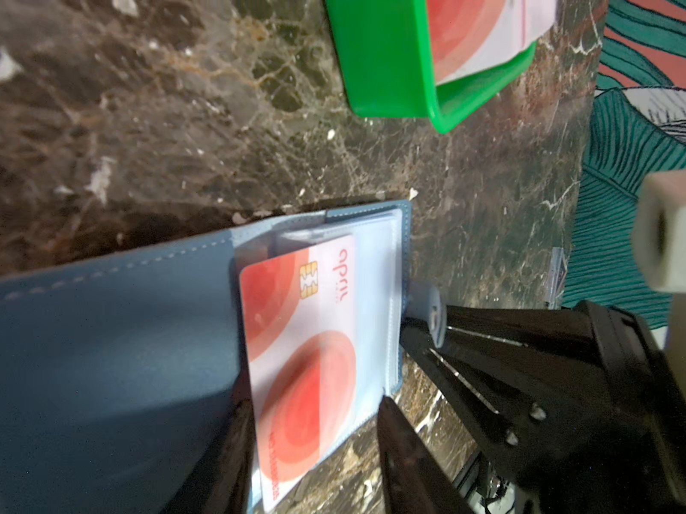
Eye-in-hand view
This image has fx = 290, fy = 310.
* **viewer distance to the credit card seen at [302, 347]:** 0.095 metres
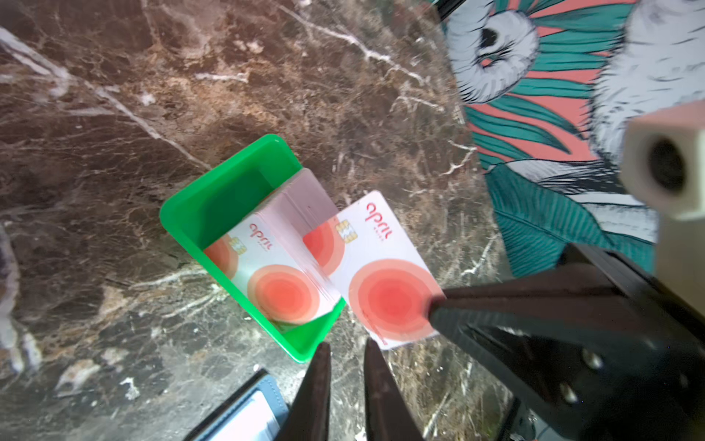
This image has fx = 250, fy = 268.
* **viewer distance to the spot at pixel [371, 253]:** 0.121 metres
